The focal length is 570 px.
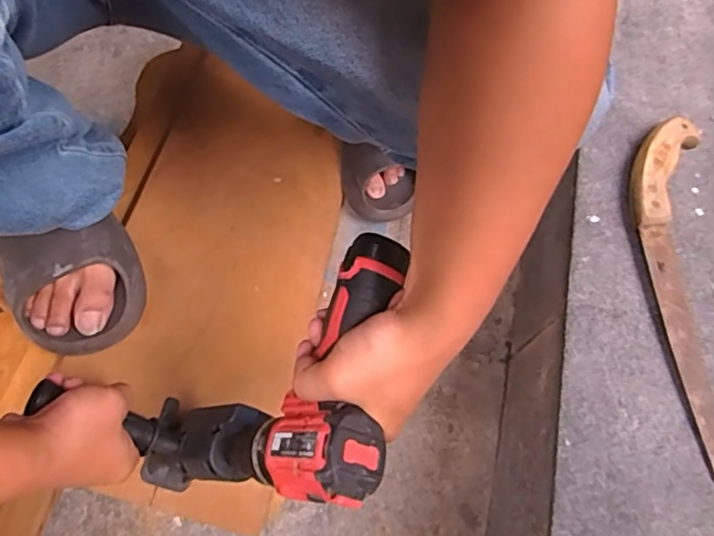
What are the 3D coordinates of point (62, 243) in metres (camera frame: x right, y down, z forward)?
(-0.269, -0.022, 0.500)

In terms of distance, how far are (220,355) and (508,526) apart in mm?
349

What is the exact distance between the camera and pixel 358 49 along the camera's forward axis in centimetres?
37.4

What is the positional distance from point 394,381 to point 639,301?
0.350 m

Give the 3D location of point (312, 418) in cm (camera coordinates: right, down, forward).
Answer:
(-3.1, 10.2, 39.5)

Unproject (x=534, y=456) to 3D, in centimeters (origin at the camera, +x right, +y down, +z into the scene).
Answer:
(17.5, 18.5, 59.7)

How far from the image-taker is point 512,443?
0.669 metres

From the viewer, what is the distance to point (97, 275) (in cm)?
51.2

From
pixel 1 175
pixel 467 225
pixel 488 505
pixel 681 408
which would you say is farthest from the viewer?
pixel 488 505

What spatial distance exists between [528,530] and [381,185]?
467 mm

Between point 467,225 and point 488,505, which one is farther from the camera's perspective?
point 488,505

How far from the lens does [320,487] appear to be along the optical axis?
37.4 cm

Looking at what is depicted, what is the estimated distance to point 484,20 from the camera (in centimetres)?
29.3

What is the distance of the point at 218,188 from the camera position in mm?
671

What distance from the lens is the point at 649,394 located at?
1.848 feet

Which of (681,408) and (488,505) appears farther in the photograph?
(488,505)

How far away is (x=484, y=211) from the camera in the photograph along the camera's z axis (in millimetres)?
330

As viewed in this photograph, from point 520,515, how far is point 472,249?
0.369 metres

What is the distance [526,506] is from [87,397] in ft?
1.388

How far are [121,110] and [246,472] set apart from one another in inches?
25.81

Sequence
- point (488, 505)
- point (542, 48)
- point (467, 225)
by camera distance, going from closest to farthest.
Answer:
point (542, 48) → point (467, 225) → point (488, 505)

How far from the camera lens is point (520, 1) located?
27.9 centimetres
